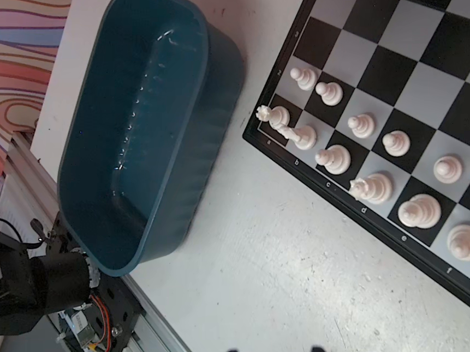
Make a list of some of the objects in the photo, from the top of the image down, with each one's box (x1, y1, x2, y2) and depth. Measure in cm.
white chess piece: [289, 67, 318, 92]; 28.1 cm
white chess piece: [315, 82, 343, 106]; 26.8 cm
white chess piece: [347, 113, 376, 138]; 25.2 cm
white chess piece: [382, 130, 410, 157]; 24.1 cm
white chess piece: [316, 145, 350, 175]; 26.2 cm
white chess piece: [433, 155, 463, 184]; 22.0 cm
white chess piece: [349, 172, 394, 204]; 24.1 cm
white chess piece: [397, 194, 441, 229]; 20.6 cm

